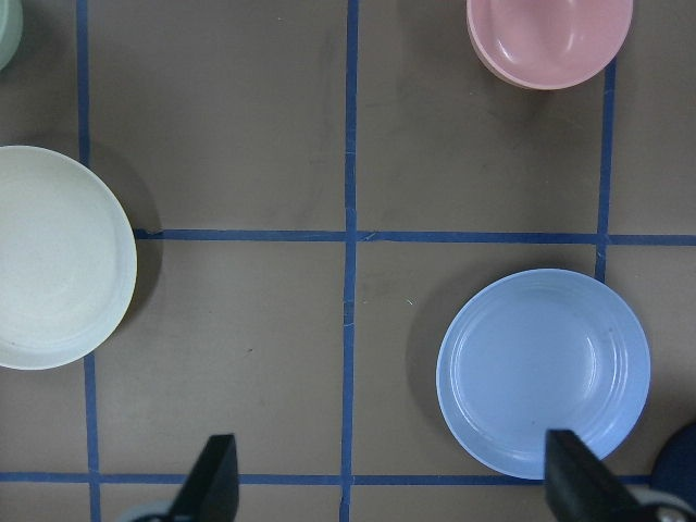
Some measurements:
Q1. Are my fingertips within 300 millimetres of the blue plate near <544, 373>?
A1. no

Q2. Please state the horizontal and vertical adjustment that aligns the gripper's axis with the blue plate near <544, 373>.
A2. right by 174 millimetres, down by 87 millimetres

